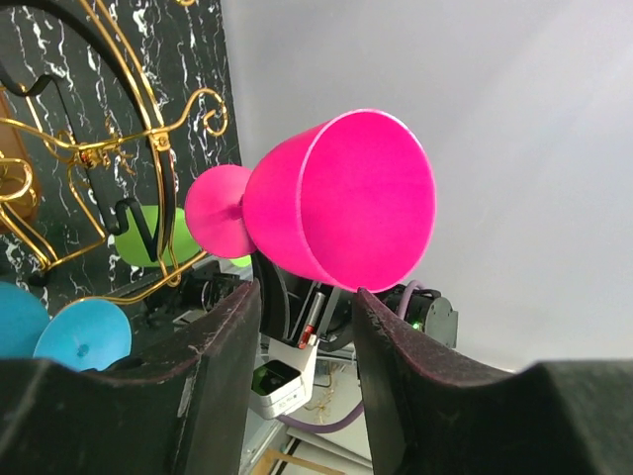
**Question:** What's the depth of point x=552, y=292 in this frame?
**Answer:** approx. 73.1 centimetres

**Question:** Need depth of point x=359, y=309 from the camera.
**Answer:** approx. 12.5 centimetres

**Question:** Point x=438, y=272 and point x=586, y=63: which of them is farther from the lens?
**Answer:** point x=438, y=272

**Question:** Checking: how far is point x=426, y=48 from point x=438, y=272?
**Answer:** approx. 43.7 centimetres

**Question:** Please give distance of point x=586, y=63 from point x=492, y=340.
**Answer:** approx. 53.2 centimetres

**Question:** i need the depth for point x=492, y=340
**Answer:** approx. 80.6 centimetres

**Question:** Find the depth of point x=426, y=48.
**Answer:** approx. 70.5 centimetres

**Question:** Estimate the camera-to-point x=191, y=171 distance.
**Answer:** approx. 75.1 centimetres

